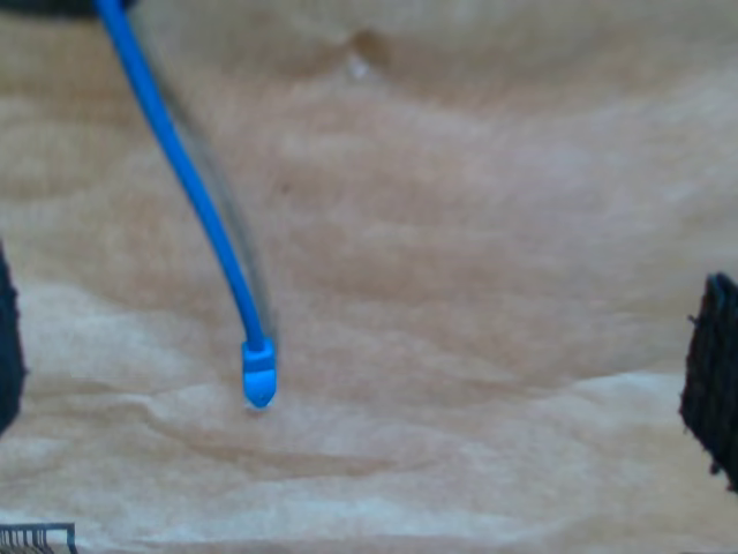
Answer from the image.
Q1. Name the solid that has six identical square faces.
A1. The solid with six identical square faces is a cube.

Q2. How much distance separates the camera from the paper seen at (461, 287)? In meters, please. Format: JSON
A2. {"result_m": 0.275}

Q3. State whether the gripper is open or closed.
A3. It is open.

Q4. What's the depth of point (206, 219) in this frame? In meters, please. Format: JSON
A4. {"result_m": 0.244}

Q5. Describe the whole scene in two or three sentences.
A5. The camera looks at a creased, light brown surface resembling wrapping paper. A blue cable comes in from the upper left and ends in a blue tip, casting a soft shadow beside it. Dark, rough-edged shapes, likely gripper fingers, show at the left and right edges, and part of a printed black marking is in the bottom left corner.

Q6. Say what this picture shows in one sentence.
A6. A blue cable with a blue tip lies over a wrinkled brown surface that looks like paper, with dark, rough-edged gripper fingers at the left and right edges.

